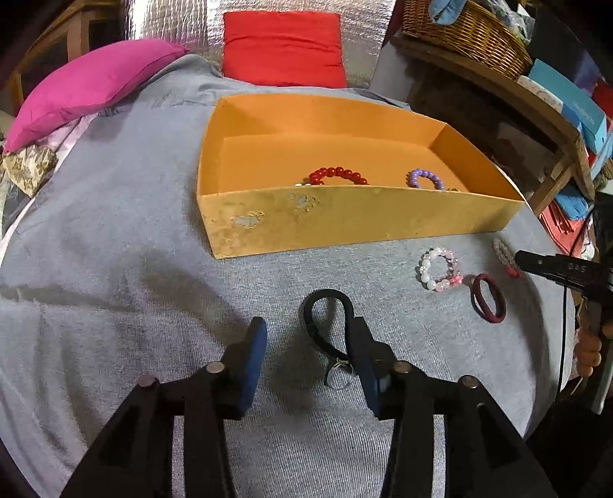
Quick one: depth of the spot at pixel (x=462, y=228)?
21.0 centimeters

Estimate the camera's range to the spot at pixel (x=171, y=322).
13.5 centimeters

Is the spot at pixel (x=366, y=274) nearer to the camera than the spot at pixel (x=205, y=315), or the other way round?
the spot at pixel (x=205, y=315)

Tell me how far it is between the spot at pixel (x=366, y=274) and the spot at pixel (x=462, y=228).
13.3 centimeters

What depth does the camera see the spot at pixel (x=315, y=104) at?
25.3 centimeters

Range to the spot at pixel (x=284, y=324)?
14.8 centimeters

